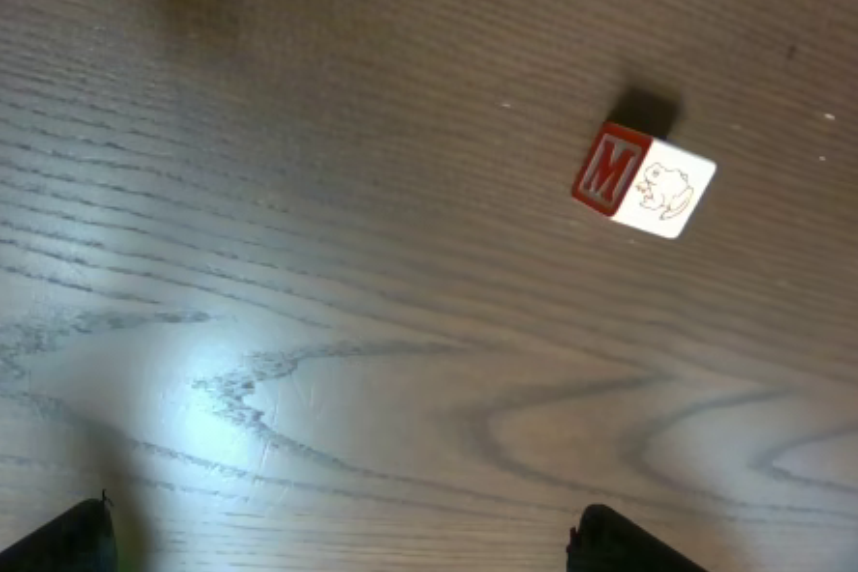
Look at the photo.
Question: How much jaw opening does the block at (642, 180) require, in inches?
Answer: Approx. 1.2 in.

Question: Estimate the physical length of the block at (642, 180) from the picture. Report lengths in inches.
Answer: Approx. 1.6 in.

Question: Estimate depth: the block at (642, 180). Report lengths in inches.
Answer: Approx. 8.4 in.

